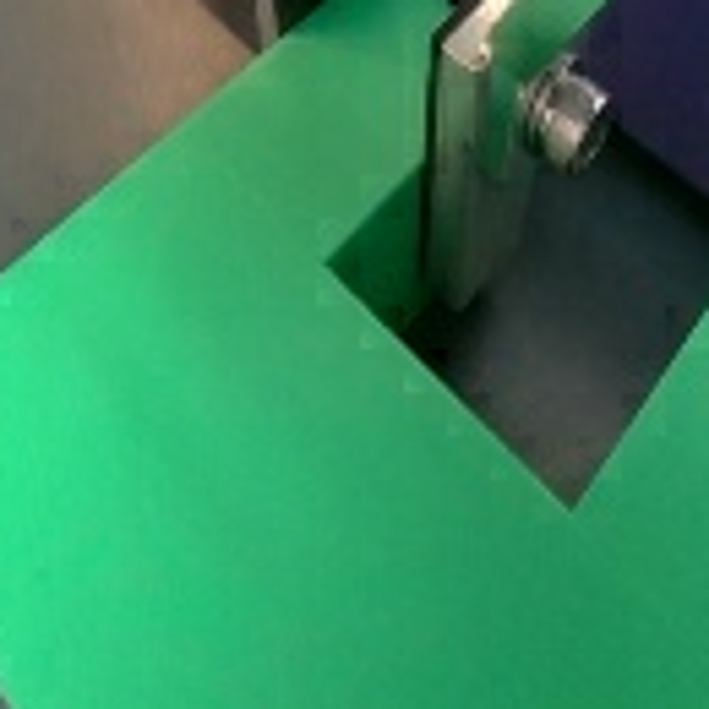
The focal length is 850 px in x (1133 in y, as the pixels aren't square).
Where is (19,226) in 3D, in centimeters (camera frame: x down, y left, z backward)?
(-1.8, 6.1, -15.5)

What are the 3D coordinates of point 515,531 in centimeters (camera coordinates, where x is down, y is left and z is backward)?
(1.5, -1.8, -9.8)

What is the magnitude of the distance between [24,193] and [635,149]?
0.393 feet

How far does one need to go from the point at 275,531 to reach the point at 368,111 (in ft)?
0.179

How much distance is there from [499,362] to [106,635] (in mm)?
79

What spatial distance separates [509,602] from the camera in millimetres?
94

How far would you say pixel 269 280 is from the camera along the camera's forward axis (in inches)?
4.47

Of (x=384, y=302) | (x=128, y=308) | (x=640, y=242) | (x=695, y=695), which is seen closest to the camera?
(x=695, y=695)

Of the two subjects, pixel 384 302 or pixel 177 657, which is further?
pixel 384 302

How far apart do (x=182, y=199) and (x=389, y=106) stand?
3.3cm

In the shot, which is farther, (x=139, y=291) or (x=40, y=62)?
(x=40, y=62)

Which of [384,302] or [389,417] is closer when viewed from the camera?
[389,417]

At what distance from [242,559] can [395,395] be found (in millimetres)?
24

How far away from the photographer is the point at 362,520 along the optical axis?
0.098 metres

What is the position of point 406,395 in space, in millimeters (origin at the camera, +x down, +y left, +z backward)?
(4, -6, -106)

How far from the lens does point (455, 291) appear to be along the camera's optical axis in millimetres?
137

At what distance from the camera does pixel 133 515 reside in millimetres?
99

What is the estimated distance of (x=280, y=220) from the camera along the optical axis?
0.119 m

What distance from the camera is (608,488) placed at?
0.101m

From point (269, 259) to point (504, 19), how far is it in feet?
0.127

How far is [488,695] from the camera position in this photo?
9.0 cm

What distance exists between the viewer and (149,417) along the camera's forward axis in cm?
10.4

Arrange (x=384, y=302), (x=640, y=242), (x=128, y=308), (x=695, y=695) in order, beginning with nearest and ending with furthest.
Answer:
(x=695, y=695) < (x=128, y=308) < (x=384, y=302) < (x=640, y=242)
